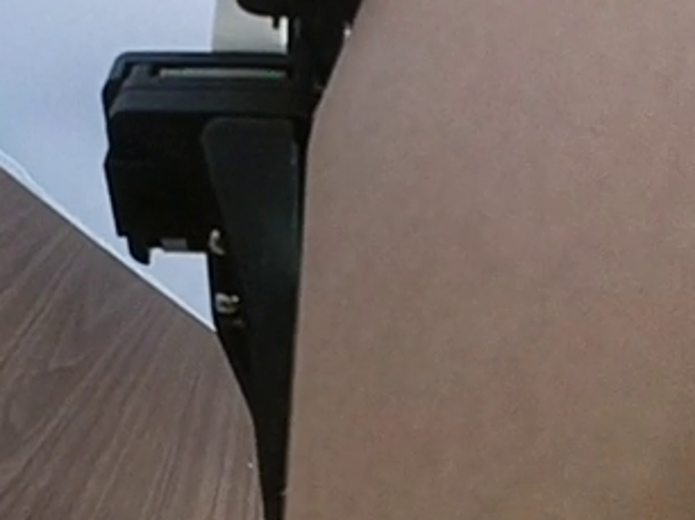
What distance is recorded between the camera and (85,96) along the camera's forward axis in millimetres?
602

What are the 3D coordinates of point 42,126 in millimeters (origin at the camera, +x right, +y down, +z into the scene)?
(-258, -112, 608)

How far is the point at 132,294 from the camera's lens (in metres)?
0.570

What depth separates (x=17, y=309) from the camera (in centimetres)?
45.0

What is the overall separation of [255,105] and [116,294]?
0.427m

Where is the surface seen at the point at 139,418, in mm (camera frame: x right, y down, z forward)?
(-130, 100, 463)

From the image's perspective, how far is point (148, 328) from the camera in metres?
0.551

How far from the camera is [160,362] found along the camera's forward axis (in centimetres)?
52.7

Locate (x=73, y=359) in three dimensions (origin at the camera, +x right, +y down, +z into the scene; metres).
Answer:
(-0.171, 0.063, 0.458)

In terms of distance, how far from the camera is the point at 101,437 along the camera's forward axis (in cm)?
42.3

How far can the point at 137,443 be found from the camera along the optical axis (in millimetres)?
442

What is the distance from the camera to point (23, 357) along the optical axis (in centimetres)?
42.2

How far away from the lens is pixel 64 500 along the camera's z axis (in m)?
0.362
